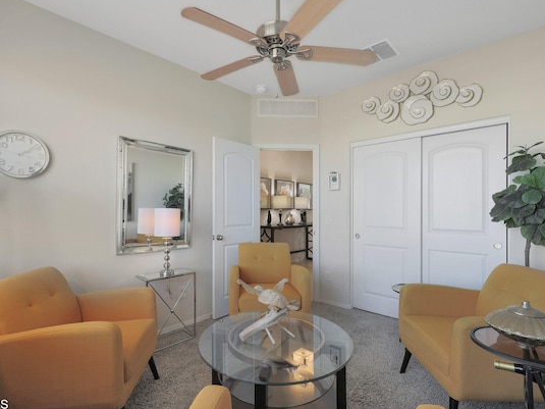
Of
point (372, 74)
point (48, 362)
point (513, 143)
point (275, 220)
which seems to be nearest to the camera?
point (48, 362)

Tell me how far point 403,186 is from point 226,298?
94.2 inches

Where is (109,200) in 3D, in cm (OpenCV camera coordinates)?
(-143, -4, 255)

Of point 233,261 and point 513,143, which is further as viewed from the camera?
point 233,261

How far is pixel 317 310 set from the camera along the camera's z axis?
3.63 meters

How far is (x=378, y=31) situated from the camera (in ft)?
8.46

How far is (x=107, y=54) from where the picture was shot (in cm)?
258

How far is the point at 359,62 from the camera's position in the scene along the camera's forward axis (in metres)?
1.96

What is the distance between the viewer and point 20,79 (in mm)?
2089

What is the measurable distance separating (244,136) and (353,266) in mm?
2148

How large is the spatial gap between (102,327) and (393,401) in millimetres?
1805

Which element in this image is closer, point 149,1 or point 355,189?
point 149,1

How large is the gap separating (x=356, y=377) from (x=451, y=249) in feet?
5.55

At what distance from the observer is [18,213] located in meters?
2.06

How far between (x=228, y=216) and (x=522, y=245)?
2.81m

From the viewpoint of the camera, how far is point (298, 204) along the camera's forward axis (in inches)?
265

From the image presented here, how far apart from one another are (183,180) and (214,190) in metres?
0.36

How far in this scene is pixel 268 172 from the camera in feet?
20.4

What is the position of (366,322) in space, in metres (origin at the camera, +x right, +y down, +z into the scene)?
(1.01, 1.28, 3.26)

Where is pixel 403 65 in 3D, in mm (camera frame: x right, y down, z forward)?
(1385, -1466, 3220)

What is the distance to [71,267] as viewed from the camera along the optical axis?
7.63 ft

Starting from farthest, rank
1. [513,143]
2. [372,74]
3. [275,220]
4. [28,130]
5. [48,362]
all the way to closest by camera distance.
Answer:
1. [275,220]
2. [372,74]
3. [513,143]
4. [28,130]
5. [48,362]

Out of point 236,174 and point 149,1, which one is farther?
point 236,174
